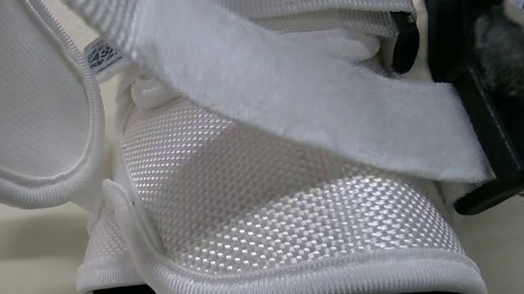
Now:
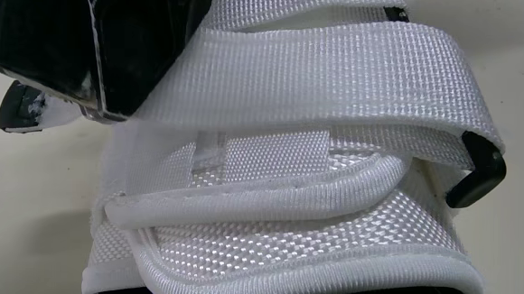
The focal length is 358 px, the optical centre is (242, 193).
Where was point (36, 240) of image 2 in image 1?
[29, 235]
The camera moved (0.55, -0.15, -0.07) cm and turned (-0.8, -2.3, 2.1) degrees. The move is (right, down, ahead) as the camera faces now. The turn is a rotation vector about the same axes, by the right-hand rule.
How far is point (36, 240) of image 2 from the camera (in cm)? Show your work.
Match in image 1: (29, 235)
Lens distortion: small
Corrected for the turn = (29, 235) rotated by (0.8, 2.3, -2.1) degrees = (50, 236)
Disparity in x = 50 − 36 = 14 px
Pixels from centre = 50 − 242 = -192 px
Depth = (focal length × move right − pixels from centre × move ahead) ÷ disparity = (358 × 0.55 − (-192) × (-0.07)) ÷ 14 = (196.9 − 13.44) ÷ 14 = 183.46 ÷ 14 = 13.1 cm
